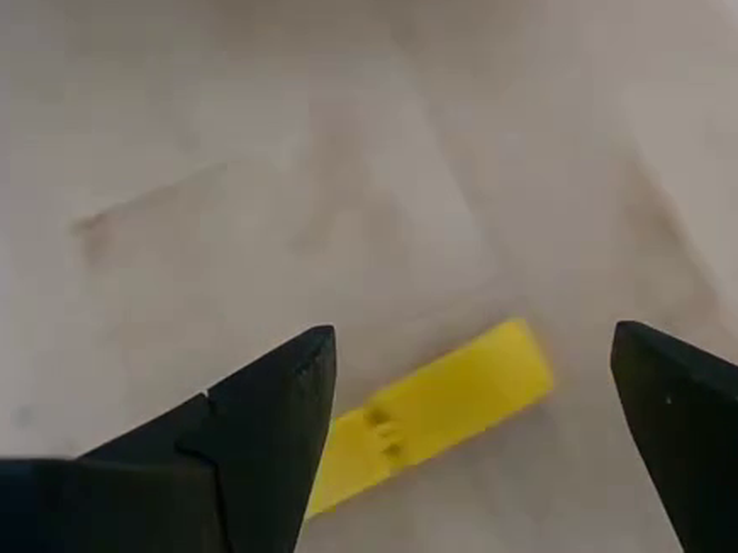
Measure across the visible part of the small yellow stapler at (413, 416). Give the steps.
True span ≈ 1.8 cm
Endpoints: (395, 382), (435, 455)
Span in pixels = √((435 - 395)² + (455 - 382)²) = 83 px
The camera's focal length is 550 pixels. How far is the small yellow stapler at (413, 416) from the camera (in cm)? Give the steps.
Distance = focal length × true span / span in pixels = 550 × 1.8 / 83 = 11.9 cm
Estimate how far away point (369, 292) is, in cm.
13.5
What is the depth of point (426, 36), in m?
0.151
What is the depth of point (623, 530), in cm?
12.7
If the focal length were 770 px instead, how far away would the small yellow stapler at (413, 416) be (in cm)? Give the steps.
Distance = focal length × true span / span in pixels = 770 × 1.8 / 83 = 16.7 cm
